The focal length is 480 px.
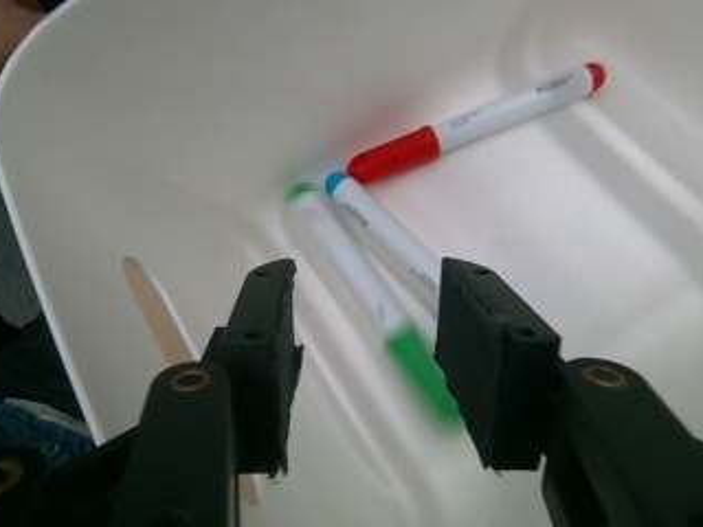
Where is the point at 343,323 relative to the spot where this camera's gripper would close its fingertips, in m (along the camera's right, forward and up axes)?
(-0.007, 0.113, -0.022)

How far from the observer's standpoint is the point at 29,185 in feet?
0.391

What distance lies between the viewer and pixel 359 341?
22.3cm

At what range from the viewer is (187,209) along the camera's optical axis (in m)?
0.200

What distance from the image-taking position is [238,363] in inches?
2.81

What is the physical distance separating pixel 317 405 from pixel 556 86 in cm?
19.0

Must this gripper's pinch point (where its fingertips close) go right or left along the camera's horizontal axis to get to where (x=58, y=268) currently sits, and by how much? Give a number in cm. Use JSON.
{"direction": "left", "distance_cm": 7.4}

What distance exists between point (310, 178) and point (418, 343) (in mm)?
96

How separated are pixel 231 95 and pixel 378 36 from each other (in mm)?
68

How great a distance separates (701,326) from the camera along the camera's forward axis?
0.214m

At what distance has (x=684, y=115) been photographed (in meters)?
0.228

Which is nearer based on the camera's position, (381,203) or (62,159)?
(62,159)

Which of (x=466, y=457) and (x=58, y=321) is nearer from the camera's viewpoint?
(x=58, y=321)

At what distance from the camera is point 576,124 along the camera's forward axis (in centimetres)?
24.2

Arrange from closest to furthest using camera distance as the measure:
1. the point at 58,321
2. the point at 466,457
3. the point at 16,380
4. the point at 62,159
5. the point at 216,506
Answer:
the point at 216,506, the point at 58,321, the point at 62,159, the point at 466,457, the point at 16,380

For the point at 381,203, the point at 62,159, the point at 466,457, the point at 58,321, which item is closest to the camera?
the point at 58,321

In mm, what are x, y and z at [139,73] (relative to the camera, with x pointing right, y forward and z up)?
(-67, 146, 60)

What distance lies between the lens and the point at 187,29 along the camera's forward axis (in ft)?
0.487

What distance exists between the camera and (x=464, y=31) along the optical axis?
0.746 feet

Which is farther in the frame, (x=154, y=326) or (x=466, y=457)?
(x=466, y=457)

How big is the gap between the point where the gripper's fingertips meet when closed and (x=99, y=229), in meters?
0.087

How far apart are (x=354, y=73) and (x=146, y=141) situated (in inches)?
3.70

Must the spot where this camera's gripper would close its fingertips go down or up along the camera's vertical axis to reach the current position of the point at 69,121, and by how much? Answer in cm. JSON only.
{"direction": "up", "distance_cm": 4.8}

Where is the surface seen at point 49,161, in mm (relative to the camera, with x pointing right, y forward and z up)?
(-85, 129, 29)

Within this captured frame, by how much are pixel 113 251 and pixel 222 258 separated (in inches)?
3.14

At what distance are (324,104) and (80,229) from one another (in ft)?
0.387

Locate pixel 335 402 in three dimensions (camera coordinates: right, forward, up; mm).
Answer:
(-8, 217, -63)
